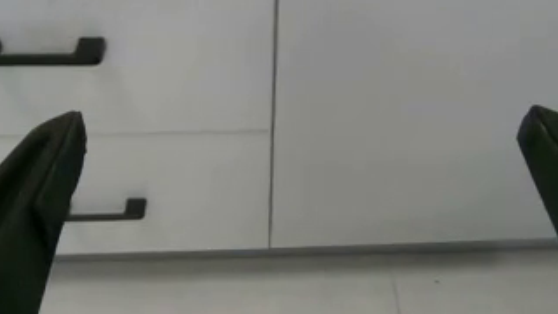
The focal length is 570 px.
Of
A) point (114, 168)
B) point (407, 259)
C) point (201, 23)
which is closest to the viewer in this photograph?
point (201, 23)

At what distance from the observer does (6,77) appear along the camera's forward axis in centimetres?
48.1

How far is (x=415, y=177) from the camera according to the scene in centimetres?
60.7

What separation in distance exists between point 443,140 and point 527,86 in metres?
0.091

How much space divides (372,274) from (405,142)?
0.302 meters

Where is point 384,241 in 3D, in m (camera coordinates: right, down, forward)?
(0.129, 0.104, 0.701)

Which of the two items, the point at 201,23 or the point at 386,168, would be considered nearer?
the point at 201,23

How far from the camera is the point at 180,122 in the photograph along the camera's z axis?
52.7 cm

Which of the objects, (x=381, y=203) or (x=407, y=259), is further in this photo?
(x=407, y=259)

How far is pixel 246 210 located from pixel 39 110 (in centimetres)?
24.2

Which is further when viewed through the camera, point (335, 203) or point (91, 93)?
point (335, 203)

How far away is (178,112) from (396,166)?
22.9cm

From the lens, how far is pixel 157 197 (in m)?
0.613

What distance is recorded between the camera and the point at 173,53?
1.524ft

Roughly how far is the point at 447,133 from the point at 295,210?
186 mm

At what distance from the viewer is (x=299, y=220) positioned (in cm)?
65.6

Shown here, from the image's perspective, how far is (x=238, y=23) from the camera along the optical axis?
0.446 m

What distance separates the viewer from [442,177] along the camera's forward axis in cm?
61.0

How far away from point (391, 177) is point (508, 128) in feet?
0.408

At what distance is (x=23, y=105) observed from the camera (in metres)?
0.506

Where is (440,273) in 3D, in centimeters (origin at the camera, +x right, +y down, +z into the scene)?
(22.7, 16.4, 80.7)

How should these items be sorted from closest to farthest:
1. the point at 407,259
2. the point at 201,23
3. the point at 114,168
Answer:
the point at 201,23
the point at 114,168
the point at 407,259

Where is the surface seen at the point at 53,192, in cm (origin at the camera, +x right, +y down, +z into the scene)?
(-4.2, 0.7, 10.6)
